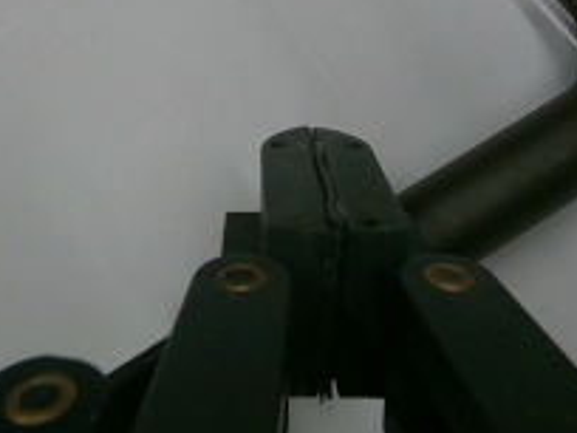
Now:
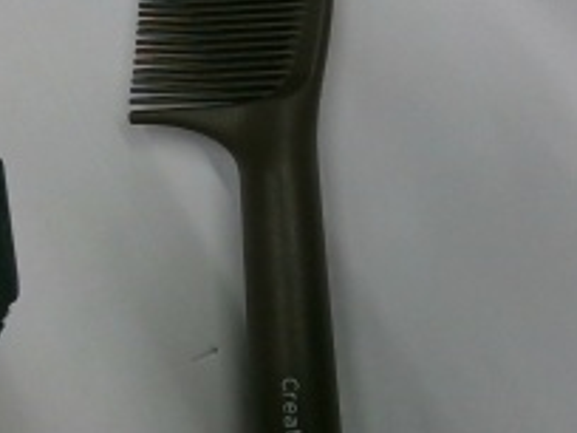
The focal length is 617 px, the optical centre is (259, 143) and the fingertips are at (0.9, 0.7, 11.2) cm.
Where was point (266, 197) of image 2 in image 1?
[571, 119]
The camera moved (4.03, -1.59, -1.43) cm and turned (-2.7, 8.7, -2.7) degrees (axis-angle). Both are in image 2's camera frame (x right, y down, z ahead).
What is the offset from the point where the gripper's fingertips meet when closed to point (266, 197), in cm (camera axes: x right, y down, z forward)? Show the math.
Same point in image 1: (571, 119)
Lens distortion: small
With the camera's turn undone = (571, 119) rotated by (2.7, -8.7, 2.7) degrees = (463, 104)
Disparity in x = 463 - 266 = 197 px
Pixels from centre = 463 - 259 = 204 px
Depth = (focal length * move right - pixels from centre * move ahead) / disparity = (617 * 4.03 - 204 * (-1.43)) / 197 = (2486.51 - (-291.72)) / 197 = 2778.23 / 197 = 14.1 cm
Right of the camera = (x - centre x) * depth / focal length = (266 - 259) * 14.1 / 617 = 0.2 cm
Down from the camera = (y - centre y) * depth / focal length = (197 - 143) * 14.1 / 617 = 1.2 cm
Offset = (right, down, depth) - fingertips = (0.2, 1.2, 14.1) - (0.9, 0.7, 11.2) = (-0.7, 0.5, 2.9) cm
Is that point where the fingertips would close? no
